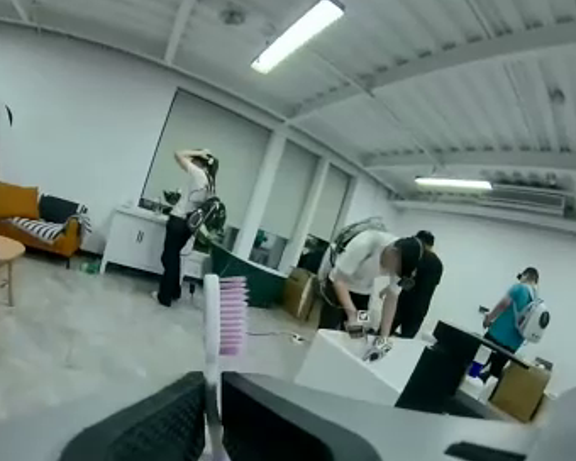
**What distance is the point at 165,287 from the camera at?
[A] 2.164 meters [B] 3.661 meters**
A

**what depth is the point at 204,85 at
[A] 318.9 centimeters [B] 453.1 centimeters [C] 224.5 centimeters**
A

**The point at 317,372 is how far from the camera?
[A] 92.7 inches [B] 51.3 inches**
B

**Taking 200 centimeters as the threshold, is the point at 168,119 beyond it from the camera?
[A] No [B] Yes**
B

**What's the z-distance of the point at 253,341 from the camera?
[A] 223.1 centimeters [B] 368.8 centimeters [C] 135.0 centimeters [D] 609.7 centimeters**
A

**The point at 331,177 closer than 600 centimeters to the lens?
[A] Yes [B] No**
A

